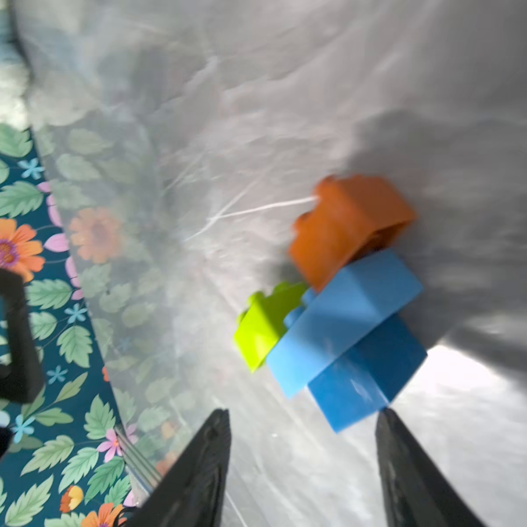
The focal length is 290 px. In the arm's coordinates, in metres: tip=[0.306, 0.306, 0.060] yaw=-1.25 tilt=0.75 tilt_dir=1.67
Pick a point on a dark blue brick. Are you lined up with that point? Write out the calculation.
Dark blue brick: pixel (370, 374)
Going straight down, the gripper lands at: (329, 393)
Gap right in the picture ~ 0.016 m
Gap up in the picture ~ 0.017 m
Picture right, in the arm's axes = (cos(yaw), sin(yaw)) = (cos(-1.25), sin(-1.25)) = (0.315, -0.949)
Picture up, in the arm's axes = (-sin(yaw), cos(yaw)) = (0.949, 0.315)
Move = gap right * picture right + gap up * picture up = 0.016 * (0.315, -0.949) + 0.017 * (0.949, 0.315) = (0.021, -0.010) m
Target = tip + move = (0.306, 0.306) + (0.021, -0.010) = (0.327, 0.296) m
Length of the move = sqrt(0.021**2 + (-0.010)**2) = 0.023 m
Lined up (within 0.02 m)? 0.023 >= 0.02, so no
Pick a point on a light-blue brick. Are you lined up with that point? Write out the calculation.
Light-blue brick: pixel (347, 314)
Going straight down, the gripper lands at: (329, 393)
Gap right in the picture ~ 0.007 m
Gap up in the picture ~ 0.034 m
Picture right, in the arm's axes = (cos(yaw), sin(yaw)) = (cos(-1.25), sin(-1.25)) = (0.315, -0.949)
Picture up, in the arm's axes = (-sin(yaw), cos(yaw)) = (0.949, 0.315)
Move = gap right * picture right + gap up * picture up = 0.007 * (0.315, -0.949) + 0.034 * (0.949, 0.315) = (0.034, 0.004) m
Target = tip + move = (0.306, 0.306) + (0.034, 0.004) = (0.340, 0.310) m
Length of the move = sqrt(0.034**2 + 0.004**2) = 0.034 m
Lined up (within 0.02 m)? 0.034 >= 0.02, so no
